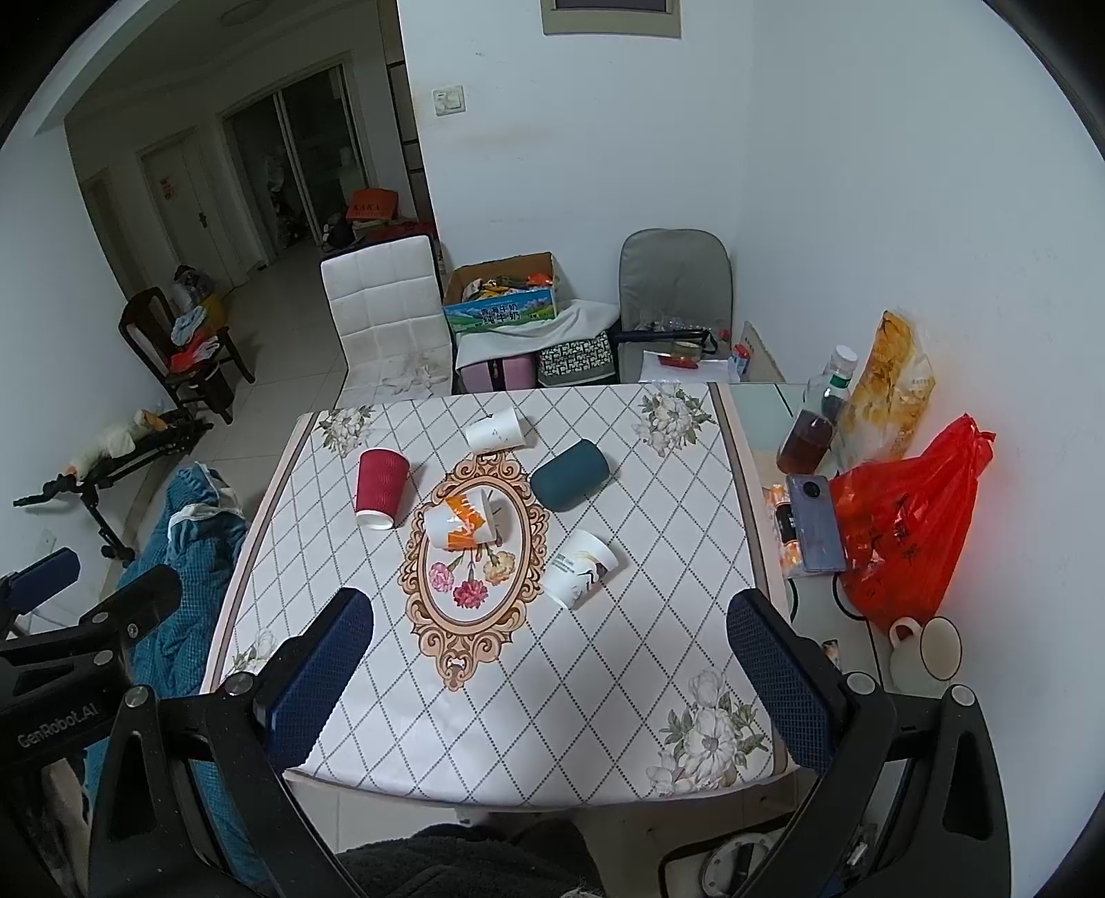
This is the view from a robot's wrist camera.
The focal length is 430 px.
1. If sunlight bounced off a mirror at the white paper cup @ column 585, row 559 and landed on the red cup @ column 378, row 488, which way in the frame would the reflected light travel, left or right?
Left.
2. Is a rightward sweep from the image centre the one that risks meeting the red cup @ column 378, row 488?
No.
